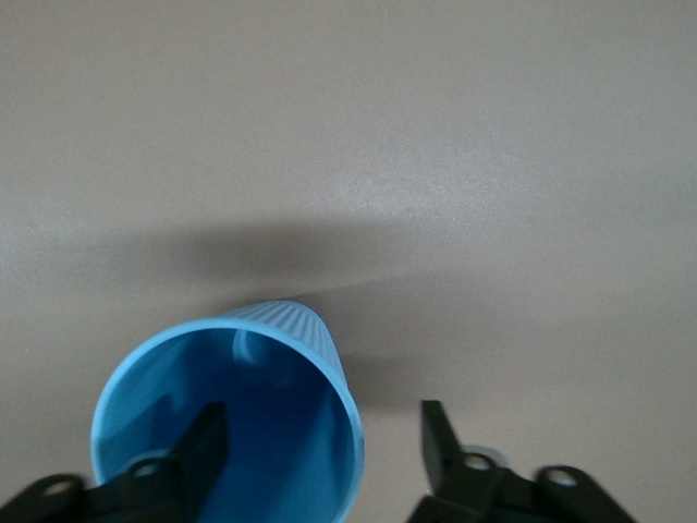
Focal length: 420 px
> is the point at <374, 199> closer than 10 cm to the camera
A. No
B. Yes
A
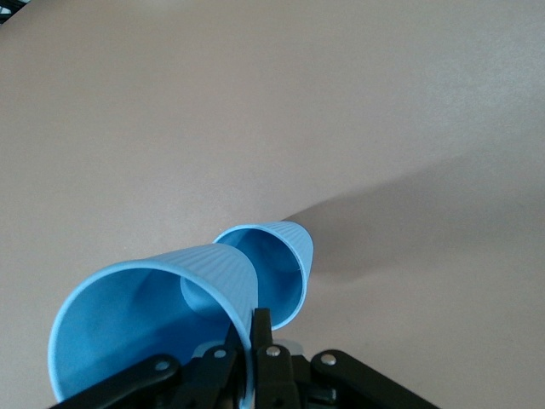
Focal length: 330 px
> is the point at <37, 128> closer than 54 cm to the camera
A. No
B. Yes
B
